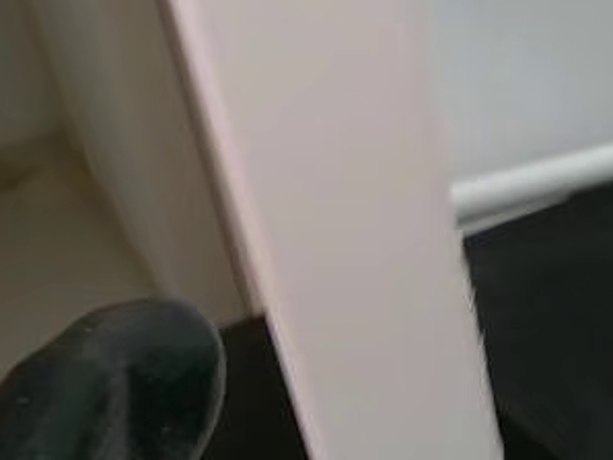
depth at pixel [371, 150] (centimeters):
16.7
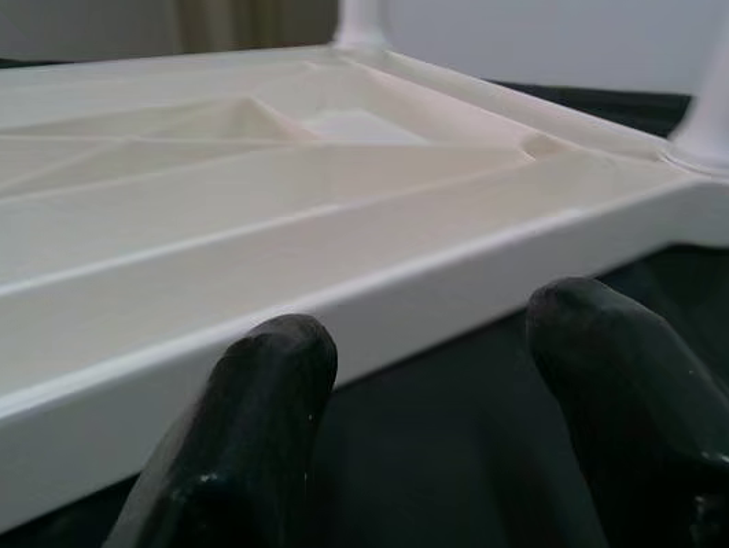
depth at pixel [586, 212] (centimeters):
18.5
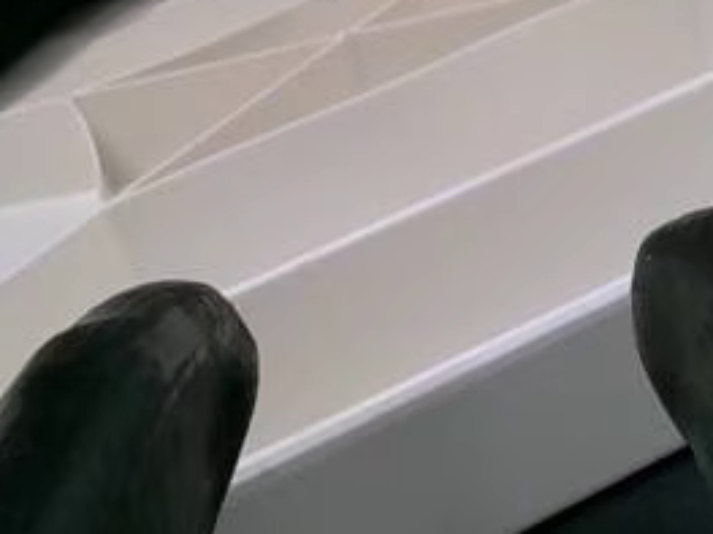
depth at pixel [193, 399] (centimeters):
8.4
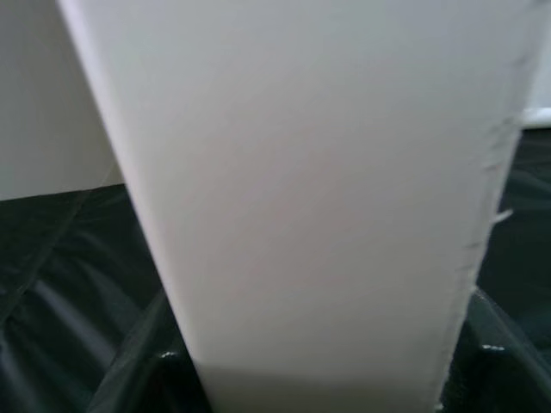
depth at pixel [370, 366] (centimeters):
5.9
